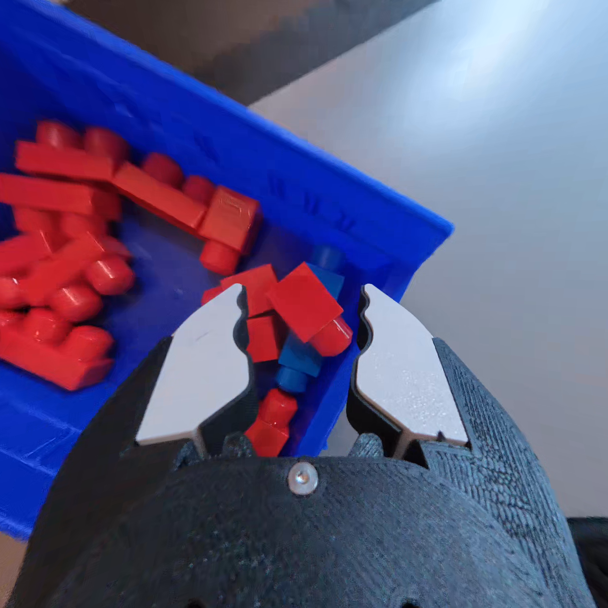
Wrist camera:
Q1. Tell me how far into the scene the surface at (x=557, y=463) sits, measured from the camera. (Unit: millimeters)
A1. 229 millimeters

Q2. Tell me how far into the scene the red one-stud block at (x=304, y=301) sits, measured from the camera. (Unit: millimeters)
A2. 151 millimeters

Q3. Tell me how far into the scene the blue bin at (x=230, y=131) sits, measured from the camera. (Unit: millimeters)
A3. 125 millimeters

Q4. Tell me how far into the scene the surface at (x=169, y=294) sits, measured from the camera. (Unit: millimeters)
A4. 210 millimeters

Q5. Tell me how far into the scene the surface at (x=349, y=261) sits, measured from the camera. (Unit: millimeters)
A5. 206 millimeters

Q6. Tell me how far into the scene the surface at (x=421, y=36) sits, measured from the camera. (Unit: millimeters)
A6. 211 millimeters

